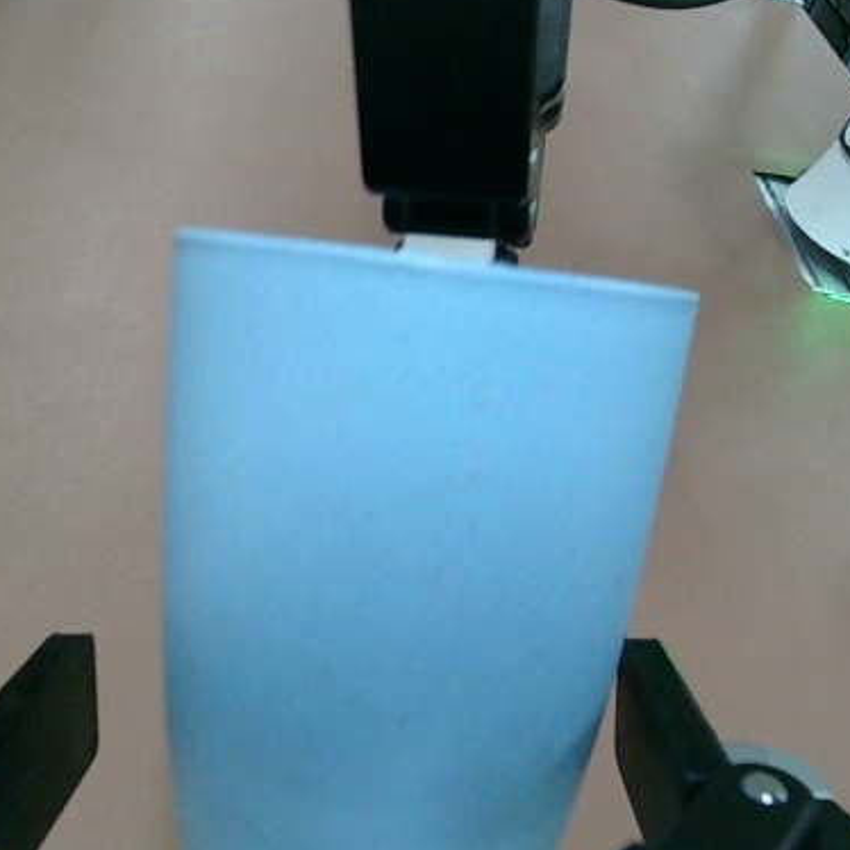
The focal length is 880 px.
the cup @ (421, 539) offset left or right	Right 0.4 inches
